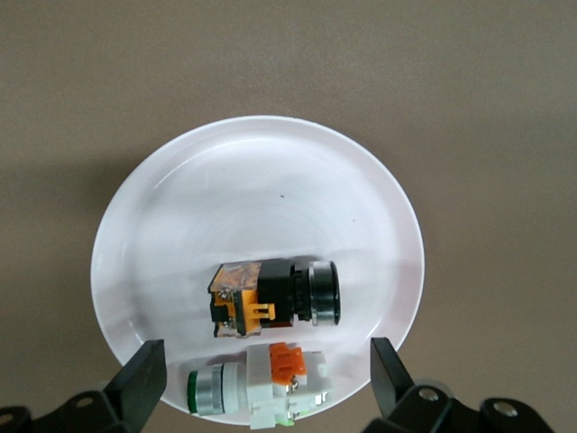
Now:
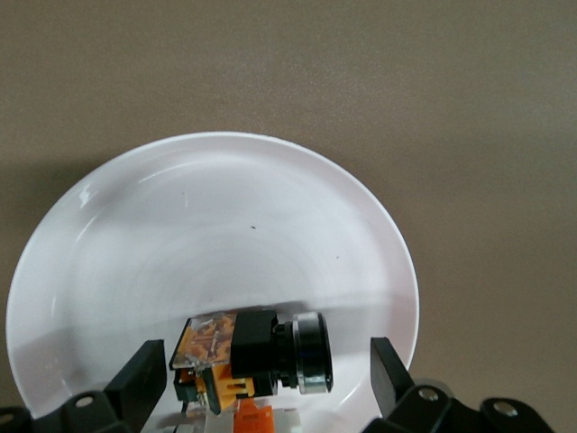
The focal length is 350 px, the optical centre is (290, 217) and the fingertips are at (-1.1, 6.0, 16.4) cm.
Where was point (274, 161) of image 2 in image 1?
[298, 139]
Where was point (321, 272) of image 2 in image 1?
[339, 233]
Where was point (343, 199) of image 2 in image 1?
[357, 171]
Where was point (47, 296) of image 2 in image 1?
[116, 257]
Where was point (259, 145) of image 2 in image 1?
[285, 126]
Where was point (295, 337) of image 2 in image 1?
[310, 280]
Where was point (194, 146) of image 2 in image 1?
[232, 129]
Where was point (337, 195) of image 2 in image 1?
[353, 167]
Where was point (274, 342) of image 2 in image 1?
[293, 280]
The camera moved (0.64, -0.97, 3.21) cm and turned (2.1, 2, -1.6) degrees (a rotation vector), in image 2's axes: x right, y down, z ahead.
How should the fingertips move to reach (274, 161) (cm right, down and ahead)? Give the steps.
Match in image 1: (298, 139)
Lens distortion: small
Corrected for the turn = (298, 139) rotated by (-2.1, -2, 1.6) degrees = (288, 152)
Parallax in x = 288 − 274 = 14 px
Pixels from centre = 288 − 290 = -2 px
Depth = (focal length × move right − pixels from centre × move ahead) / parallax = (350 × 0.64 − (-2) × 3.21) / 14 = (224 − (-6.42)) / 14 = 230.42 / 14 = 16.5 cm
Right of the camera = (x − centre x) × depth / focal length = (274 − 290) × 16.5 / 350 = -0.8 cm
Down from the camera = (y − centre y) × depth / focal length = (161 − 217) × 16.5 / 350 = -2.6 cm
From the fingertips = (right, down, depth) − fingertips = (-0.8, -2.6, 16.5) − (-1.1, 6.0, 16.4) = (0.3, -8.6, 0.1) cm
Between the fingers? no
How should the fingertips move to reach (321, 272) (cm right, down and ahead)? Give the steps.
Match in image 1: (339, 233)
Lens distortion: small
Corrected for the turn = (339, 233) rotated by (-2.1, -2, 1.6) degrees = (326, 247)
Parallax in y = 247 − 272 = -25 px
Pixels from centre = 247 − 217 = 30 px
Depth = (focal length × move down − pixels from centre × move ahead) / parallax = (350 × (-0.97) − 30 × 3.21) / (-25) = (-339.5 − 96.3) / (-25) = -435.8 / (-25) = 17.4 cm
Right of the camera = (x − centre x) × depth / focal length = (321 − 290) × 17.4 / 350 = 1.5 cm
Down from the camera = (y − centre y) × depth / focal length = (272 − 217) × 17.4 / 350 = 2.7 cm
From the fingertips = (right, down, depth) − fingertips = (1.5, 2.7, 17.4) − (-1.1, 6.0, 16.4) = (2.6, -3.3, 1.0) cm
Between the fingers? no
